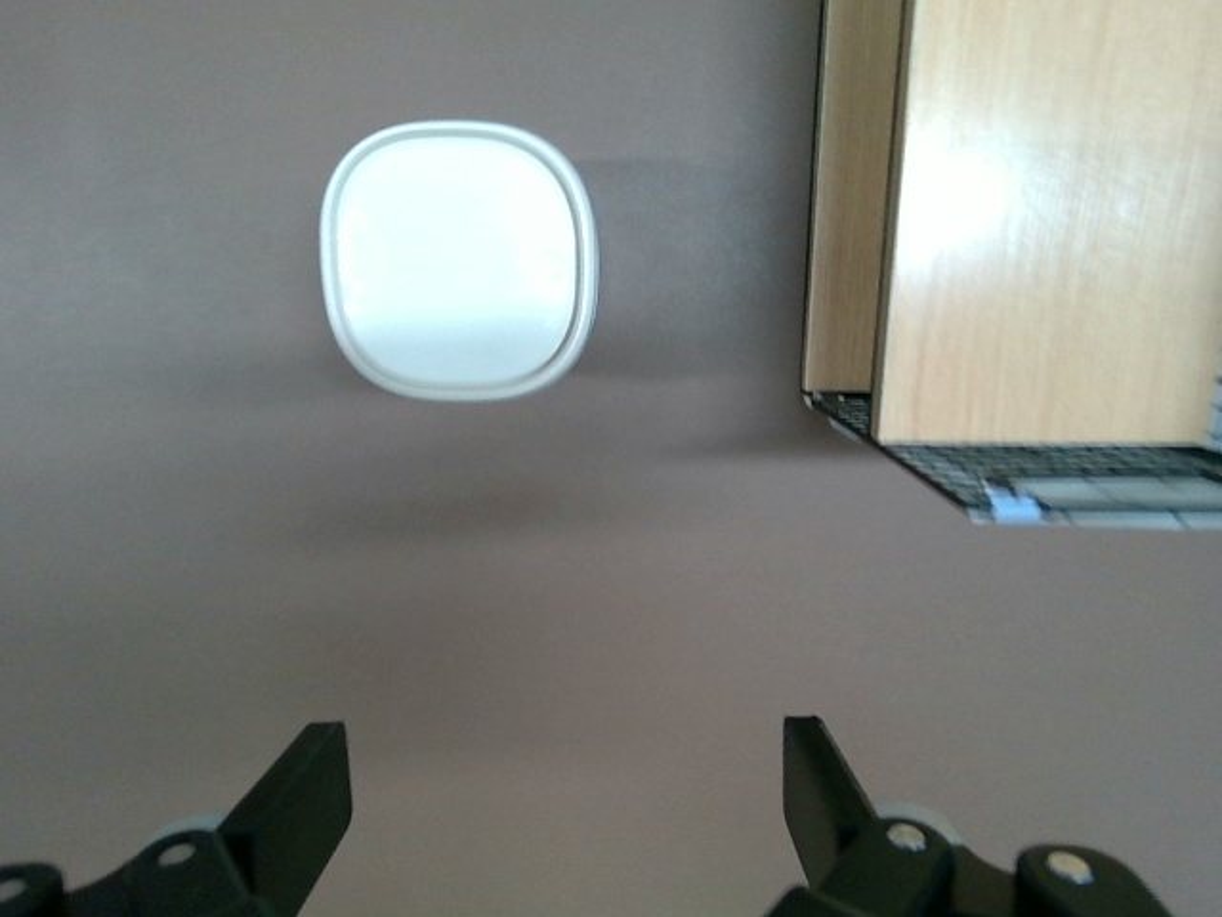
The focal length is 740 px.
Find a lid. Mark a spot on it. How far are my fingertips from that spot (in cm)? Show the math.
Where the fingertips would meet: pixel (573, 712), depth ~ 15.5 cm
Lid: pixel (461, 247), depth ~ 35.2 cm
Ahead = object depth - fingertip depth = 35.2 - 15.5 = 19.7 cm
Right of the fingertips ~ -6.6 cm
Down from the fingertips ~ -15.5 cm
Straight-line distance = sqrt(ahead**2 + right**2 + down**2) = sqrt(19.7**2 + (-6.6)**2 + (-15.5)**2) = 25.9 cm
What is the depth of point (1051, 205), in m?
0.31
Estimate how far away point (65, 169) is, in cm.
45.8
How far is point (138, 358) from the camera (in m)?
0.49
